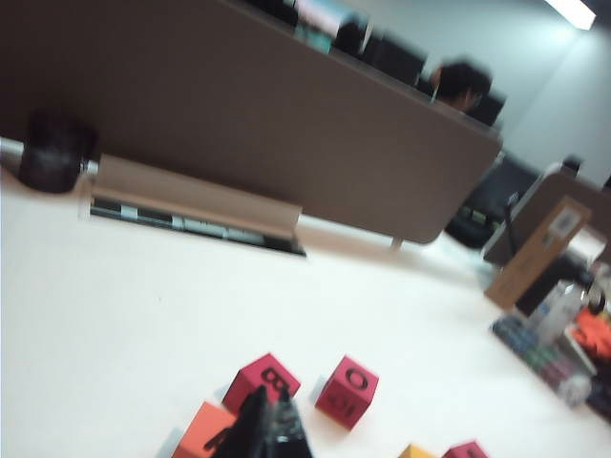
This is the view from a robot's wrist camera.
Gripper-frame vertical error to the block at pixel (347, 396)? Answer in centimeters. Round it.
down: 33cm

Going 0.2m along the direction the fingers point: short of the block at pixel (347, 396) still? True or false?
true

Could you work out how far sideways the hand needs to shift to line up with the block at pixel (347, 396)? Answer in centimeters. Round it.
right: 4cm

